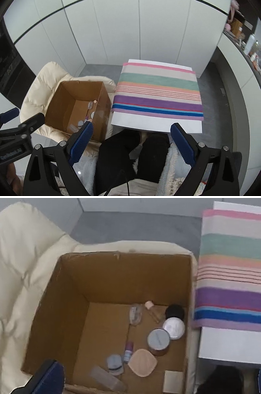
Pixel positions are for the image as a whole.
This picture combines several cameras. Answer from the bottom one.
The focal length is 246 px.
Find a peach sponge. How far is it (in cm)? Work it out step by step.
Location: (142, 362)
Endpoints: (132, 355), (153, 370)
Size in pixels = √((153 − 132)² + (370 − 355)²) = 26 px
Physical size ≈ 6.1 cm
Distance from the camera = focal length × physical size ÷ size in pixels = 246 × 6.1 ÷ 26 = 57.7 cm
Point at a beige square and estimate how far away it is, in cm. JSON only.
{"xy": [173, 380], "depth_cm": 51.0}
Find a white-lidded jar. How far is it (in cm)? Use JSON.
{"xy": [175, 328], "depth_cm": 59.3}
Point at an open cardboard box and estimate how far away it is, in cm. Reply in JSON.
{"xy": [66, 303], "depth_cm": 56.0}
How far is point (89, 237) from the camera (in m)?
1.385
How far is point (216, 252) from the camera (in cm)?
68.2
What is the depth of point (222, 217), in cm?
74.9
